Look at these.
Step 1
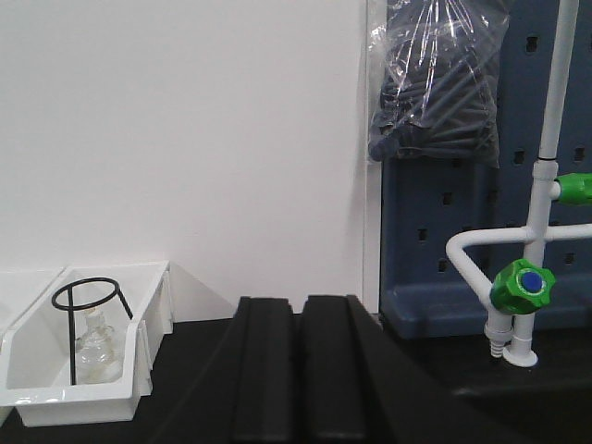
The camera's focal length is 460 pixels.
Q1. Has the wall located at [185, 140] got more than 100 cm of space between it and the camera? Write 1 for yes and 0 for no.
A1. 0

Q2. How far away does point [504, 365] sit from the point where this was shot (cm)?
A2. It's roughly 62.6 cm from the lens.

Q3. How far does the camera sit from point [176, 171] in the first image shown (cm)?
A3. 68.6 cm, roughly.

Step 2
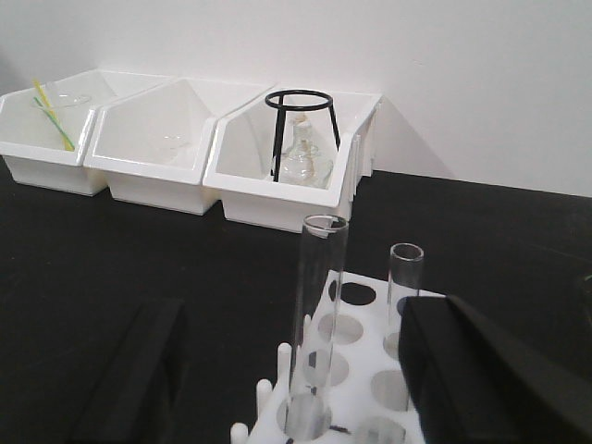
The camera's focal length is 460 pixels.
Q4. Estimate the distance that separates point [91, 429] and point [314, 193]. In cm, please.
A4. About 40.6 cm.

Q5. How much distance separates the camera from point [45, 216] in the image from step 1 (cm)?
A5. The depth is 69.5 cm.

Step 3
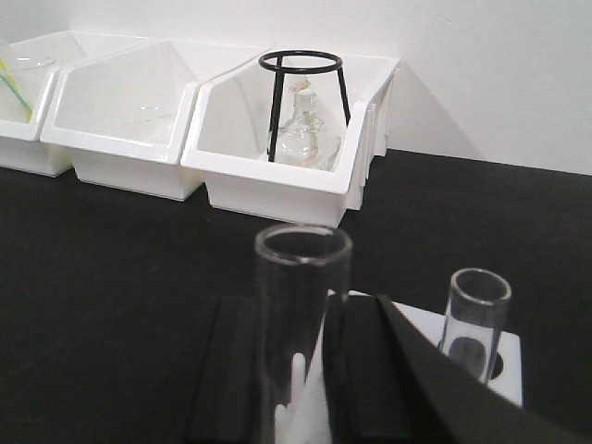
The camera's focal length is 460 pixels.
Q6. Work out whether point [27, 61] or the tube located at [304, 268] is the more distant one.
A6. The farther one is point [27, 61].

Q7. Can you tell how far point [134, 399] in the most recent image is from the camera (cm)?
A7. 26.5 cm from the camera.

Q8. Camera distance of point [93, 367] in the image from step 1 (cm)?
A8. Close to 60.0 cm.

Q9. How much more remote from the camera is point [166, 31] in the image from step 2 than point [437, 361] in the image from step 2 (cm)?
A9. Close to 60.9 cm.

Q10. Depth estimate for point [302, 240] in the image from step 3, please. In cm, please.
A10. Roughly 10.2 cm.

